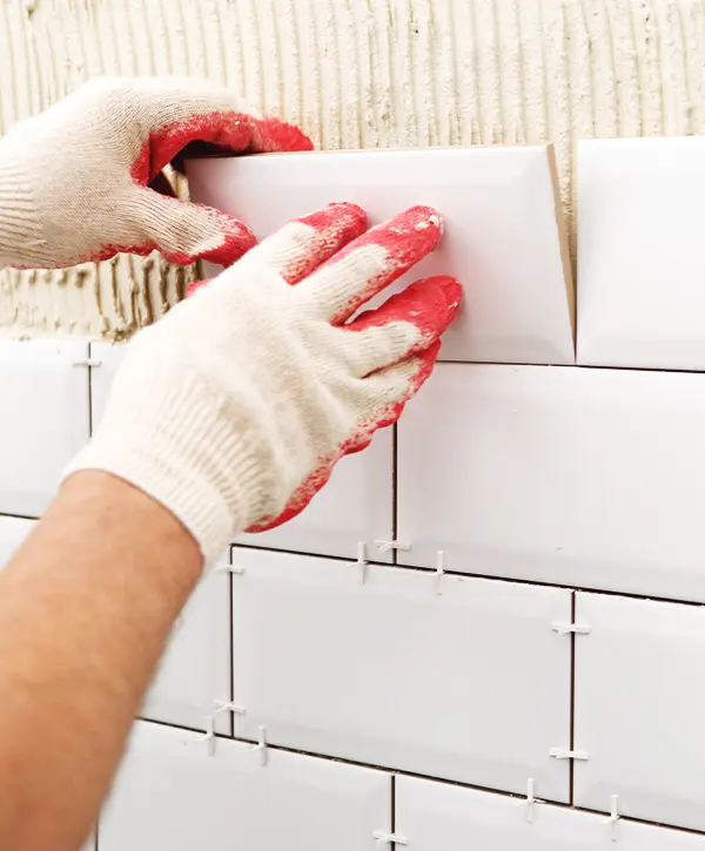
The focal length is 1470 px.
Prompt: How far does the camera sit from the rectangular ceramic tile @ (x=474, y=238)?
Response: 713 millimeters

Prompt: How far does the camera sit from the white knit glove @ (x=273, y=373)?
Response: 613 millimeters

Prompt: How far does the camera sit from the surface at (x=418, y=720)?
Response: 785 millimeters

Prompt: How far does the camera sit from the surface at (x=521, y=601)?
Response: 751 millimeters

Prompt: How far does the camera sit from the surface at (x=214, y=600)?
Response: 837 millimeters

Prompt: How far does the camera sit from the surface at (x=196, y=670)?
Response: 847 millimeters

